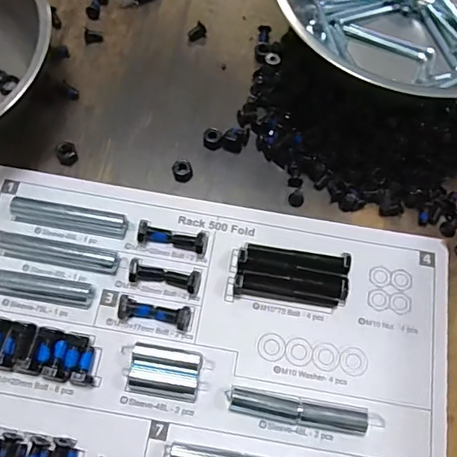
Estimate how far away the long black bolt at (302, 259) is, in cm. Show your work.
Edge pixels: (241, 253), (350, 265)
Actual size ≈ 8.5 cm
Size in pixels = √((350 - 241)² + (265 - 253)²) = 110 px
Focal length ≈ 470 px
Depth = focal length · actual size / size in pixels = 470 · 8.5 / 110 = 36.3 cm
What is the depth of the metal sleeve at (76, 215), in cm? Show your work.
Edge pixels: (10, 208), (128, 227)
Actual size ≈ 9.3 cm
Size in pixels = √((128 - 10)² + (227 - 208)²) = 120 px
Depth = focal length · actual size / size in pixels = 470 · 9.3 / 120 = 36.4 cm
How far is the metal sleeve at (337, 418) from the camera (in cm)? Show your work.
Edge pixels: (299, 412), (368, 423)
Actual size ≈ 4.9 cm
Size in pixels = √((368 - 299)² + (423 - 412)²) = 70 px
Depth = focal length · actual size / size in pixels = 470 · 4.9 / 70 = 32.9 cm
